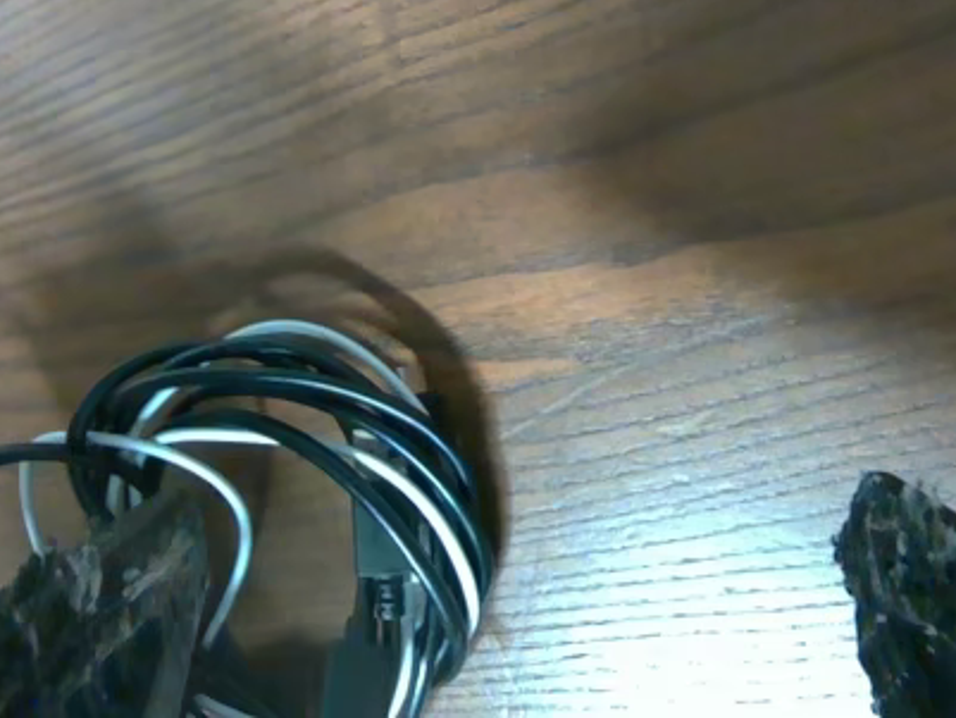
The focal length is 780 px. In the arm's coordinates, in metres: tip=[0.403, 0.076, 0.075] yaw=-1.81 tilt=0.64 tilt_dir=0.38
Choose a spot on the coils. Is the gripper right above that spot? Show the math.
Coils: at (396, 444)
Where the gripper would land: (656, 470)
Offset right in the image: about -0.054 m
Offset up in the image: about 0.004 m
Image right, in the arm's axes = (cos(yaw), sin(yaw)) = (cos(-1.81), sin(-1.81)) = (-0.237, -0.972)
Image up, in the arm's axes = (-sin(yaw), cos(yaw)) = (0.972, -0.237)
Move = offset right * image right + offset up * image up = -0.054 * (-0.237, -0.972) + 0.004 * (0.972, -0.237) = (0.017, 0.052) m
New position = tip + move = (0.403, 0.076) + (0.017, 0.052) = (0.420, 0.128) m
Length of the move = sqrt(0.017^2 + 0.052^2) = 0.055 m
Lined up (within 0.02 m)? 0.055 >= 0.02, so no
